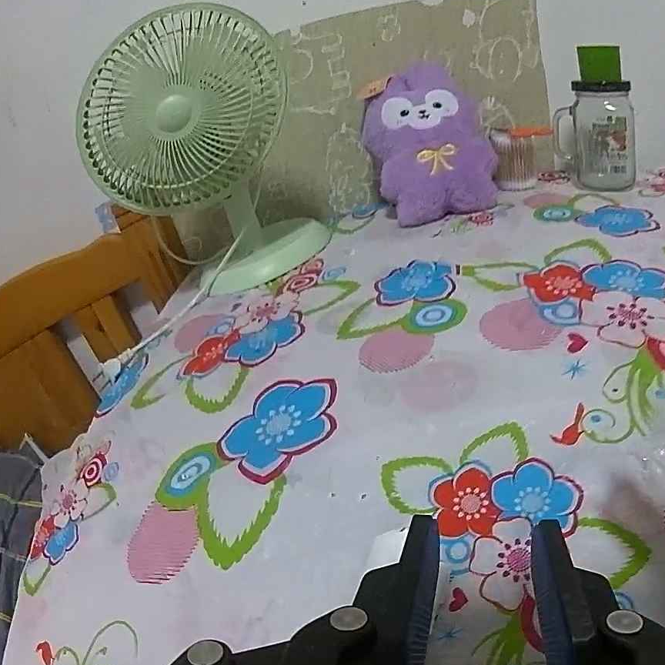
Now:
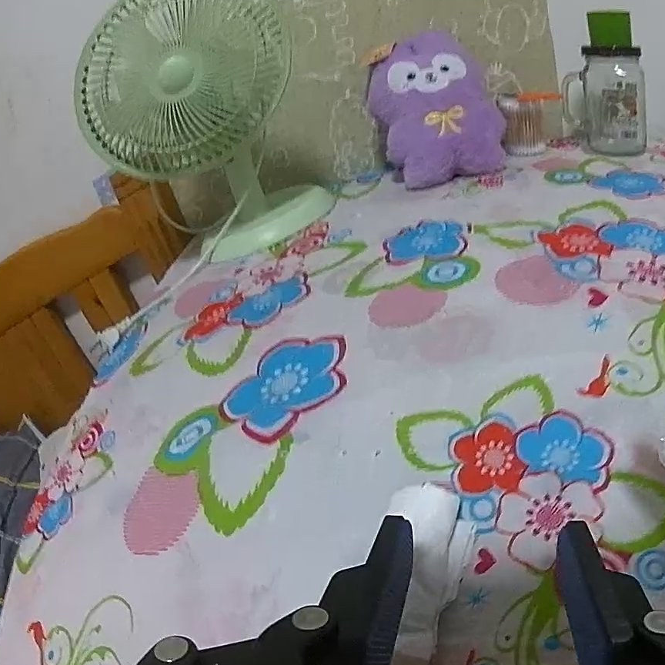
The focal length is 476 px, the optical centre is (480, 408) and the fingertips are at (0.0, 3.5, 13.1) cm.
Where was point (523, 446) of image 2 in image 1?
[498, 492]
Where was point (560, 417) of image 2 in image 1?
[534, 465]
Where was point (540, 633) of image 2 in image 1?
out of view
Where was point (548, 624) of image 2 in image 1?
[513, 658]
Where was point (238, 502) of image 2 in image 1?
[235, 538]
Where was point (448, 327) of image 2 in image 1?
[433, 372]
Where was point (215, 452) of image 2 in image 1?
[213, 490]
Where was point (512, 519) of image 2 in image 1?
[485, 562]
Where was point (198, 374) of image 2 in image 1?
[197, 410]
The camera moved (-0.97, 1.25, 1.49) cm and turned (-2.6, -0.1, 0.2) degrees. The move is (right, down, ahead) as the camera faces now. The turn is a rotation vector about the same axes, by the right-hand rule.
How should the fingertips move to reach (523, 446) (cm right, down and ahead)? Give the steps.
In image 1: (498, 492)
Lens distortion: small
With the camera's turn undone = (498, 492) rotated by (2.6, 0.1, -0.2) degrees = (499, 470)
Parallax in x = 499 − 523 = -24 px
Pixels from centre = 499 − 480 = 19 px
Depth = (focal length × move right − pixels from centre × move ahead) ÷ parallax = (476 × (-0.97) − 19 × 1.49) ÷ (-24) = (-461.72 − 28.31) ÷ (-24) = -490.03 ÷ (-24) = 20.4 cm
Right of the camera = (x − centre x) × depth ÷ focal length = (523 − 480) × 20.4 ÷ 476 = 1.8 cm
Down from the camera = (y − centre y) × depth ÷ focal length = (446 − 408) × 20.4 ÷ 476 = 1.6 cm
From the fingertips = (right, down, depth) − fingertips = (1.8, 1.6, 20.4) − (0.0, 3.5, 13.1) = (1.8, -1.9, 7.3) cm
Between the fingers? no
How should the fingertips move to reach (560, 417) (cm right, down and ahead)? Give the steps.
In image 1: (534, 465)
Lens distortion: small
With the camera's turn undone = (534, 465) rotated by (2.6, 0.1, -0.2) degrees = (535, 443)
Parallax in y = 443 − 417 = 26 px
Pixels from centre = 443 − 408 = 35 px
Depth = (focal length × move down − pixels from centre × move ahead) ÷ parallax = (476 × 1.25 − 35 × 1.49) ÷ 26 = (595 − 52.15) ÷ 26 = 542.85 ÷ 26 = 20.9 cm
Right of the camera = (x − centre x) × depth ÷ focal length = (560 − 480) × 20.9 ÷ 476 = 3.5 cm
Down from the camera = (y − centre y) × depth ÷ focal length = (417 − 408) × 20.9 ÷ 476 = 0.4 cm
From the fingertips = (right, down, depth) − fingertips = (3.5, 0.4, 20.9) − (0.0, 3.5, 13.1) = (3.5, -3.1, 7.8) cm
Between the fingers? no
